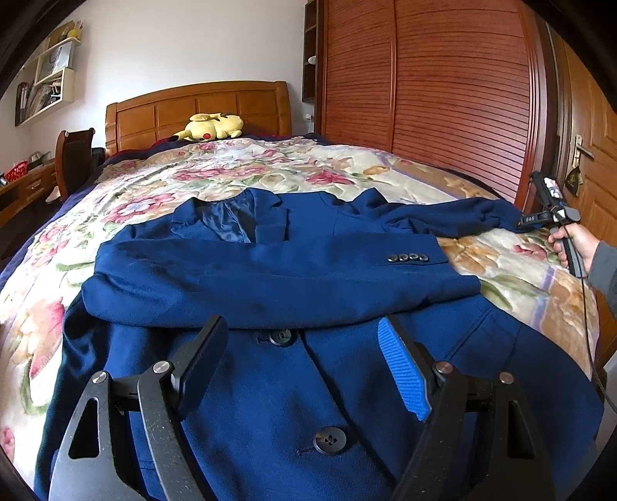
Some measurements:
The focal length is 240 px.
nearer to lens (the slatted wooden wardrobe @ <424, 85> / the wooden headboard @ <201, 108>): the slatted wooden wardrobe
the cuff buttons @ <408, 257> depth value: 0.270 metres
the surface at <253, 224> distance from lens: 0.360 metres
depth gap the yellow plush toy @ <209, 126> vs the floral blanket @ <231, 173>: 0.555 metres
the wooden headboard @ <201, 108> to the dark blue suit jacket @ <293, 385> straight line: 1.781 metres
depth at the dark blue suit jacket @ <293, 385>: 0.137 metres
further back: the surface at <349, 178> or the surface at <335, 142>: the surface at <335, 142>
distance from camera to the surface at <419, 276>: 0.233 metres
